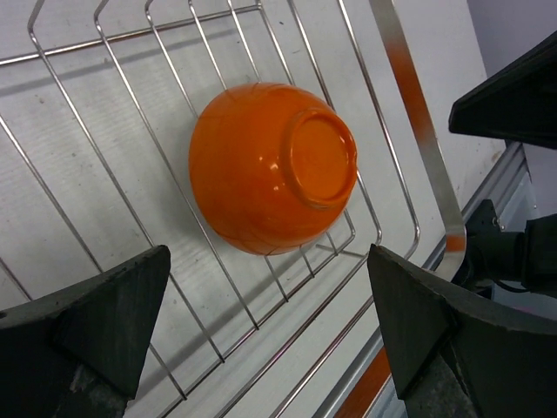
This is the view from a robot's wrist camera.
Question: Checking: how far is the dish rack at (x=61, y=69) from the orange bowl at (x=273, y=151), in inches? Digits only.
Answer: 4.9

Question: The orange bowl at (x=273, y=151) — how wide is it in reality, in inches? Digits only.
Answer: 3.9

